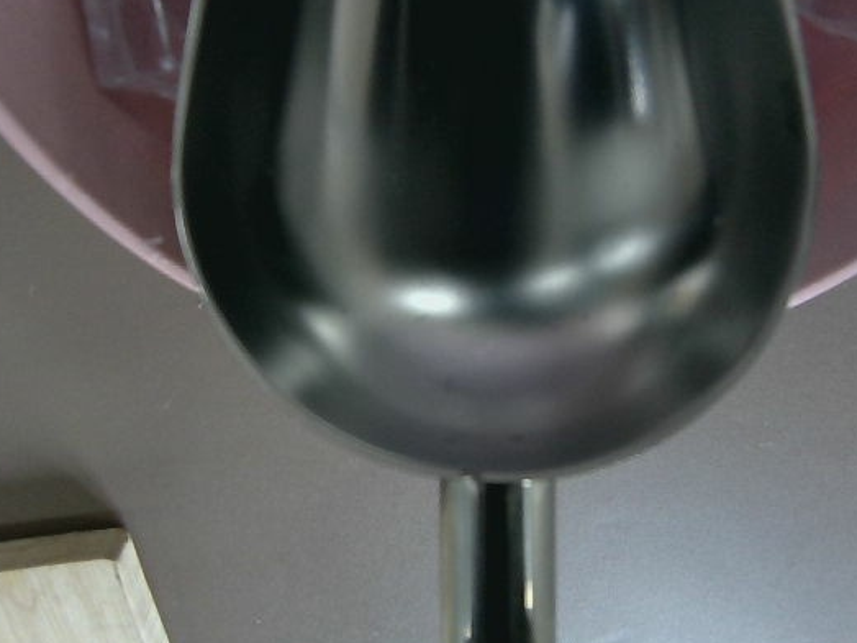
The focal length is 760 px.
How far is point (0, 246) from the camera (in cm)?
22.3
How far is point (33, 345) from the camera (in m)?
0.237
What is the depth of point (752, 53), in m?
0.118
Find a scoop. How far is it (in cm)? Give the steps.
Pixel: (495, 141)
Endpoints: (208, 296), (785, 296)
Apparent size = 785 − 208 = 577 px
Actual size ≈ 8.9 cm
Distance from the camera = focal length × actual size ÷ apparent size = 760 × 8.9 ÷ 577 = 11.7 cm
